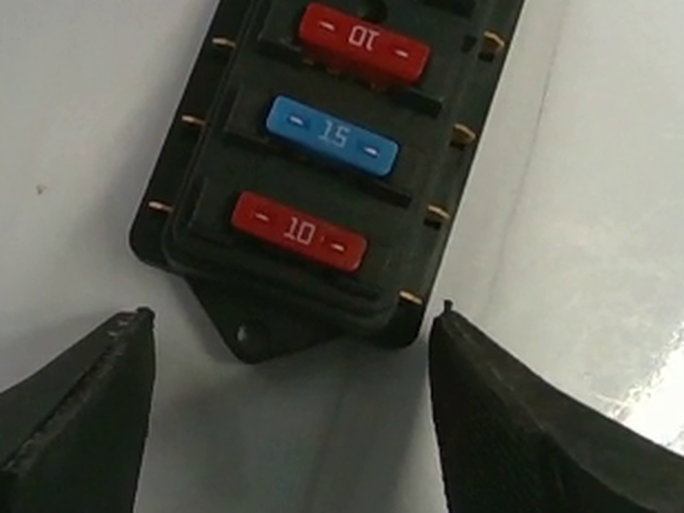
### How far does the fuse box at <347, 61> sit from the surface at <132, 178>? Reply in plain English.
Measured in 3D, the distance from the surface at <132, 178> to the fuse box at <347, 61> is 47 mm.

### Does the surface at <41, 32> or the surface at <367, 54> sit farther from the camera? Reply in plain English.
In this photo, of the surface at <41, 32> and the surface at <367, 54>, the more distant one is the surface at <41, 32>.

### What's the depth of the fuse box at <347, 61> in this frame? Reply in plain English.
Seen from the camera, the fuse box at <347, 61> lies at a depth of 132 mm.

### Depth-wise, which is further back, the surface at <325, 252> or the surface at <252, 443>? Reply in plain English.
Of the surface at <325, 252> and the surface at <252, 443>, the camera is farther from the surface at <252, 443>.

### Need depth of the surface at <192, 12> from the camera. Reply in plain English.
The range from the camera to the surface at <192, 12> is 159 mm.

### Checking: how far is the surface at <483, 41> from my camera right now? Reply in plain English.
The distance from the camera to the surface at <483, 41> is 143 mm.

